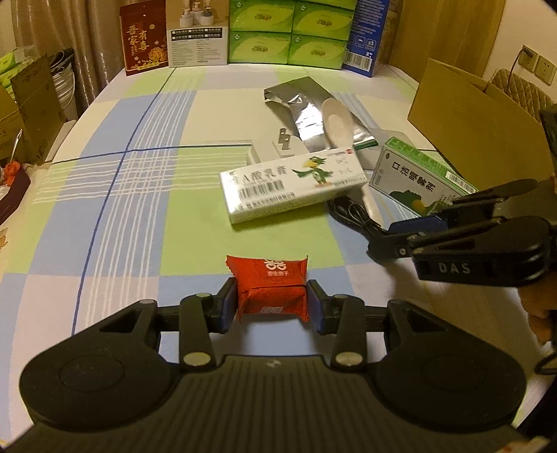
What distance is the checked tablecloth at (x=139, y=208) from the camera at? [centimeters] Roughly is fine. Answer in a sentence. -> The range from the camera to the checked tablecloth at (x=139, y=208) is 23 cm.
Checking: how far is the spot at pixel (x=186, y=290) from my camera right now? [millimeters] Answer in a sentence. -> From the lens, the spot at pixel (x=186, y=290) is about 181 mm away.
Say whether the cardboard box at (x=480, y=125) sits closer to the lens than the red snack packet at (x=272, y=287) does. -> No
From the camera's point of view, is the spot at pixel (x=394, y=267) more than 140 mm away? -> Yes
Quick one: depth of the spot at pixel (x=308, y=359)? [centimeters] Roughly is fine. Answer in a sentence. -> From the lens, the spot at pixel (x=308, y=359) is about 6 cm away.
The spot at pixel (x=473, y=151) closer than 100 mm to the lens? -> No
